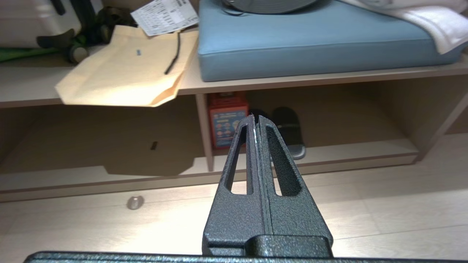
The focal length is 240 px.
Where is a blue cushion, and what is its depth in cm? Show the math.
Position in the image: (333, 37)
Opposite edges: (199, 40), (432, 40)
Size in the image = 432 - 199 = 233 px
True size ≈ 60.2 cm
Depth = focal length × true size / size in the image = 240 × 60.2 / 233 = 62.0 cm
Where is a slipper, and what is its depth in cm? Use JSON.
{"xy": [285, 119], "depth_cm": 98.8}
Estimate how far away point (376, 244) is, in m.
0.73
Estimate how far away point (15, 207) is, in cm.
83.8
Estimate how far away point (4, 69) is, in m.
0.69
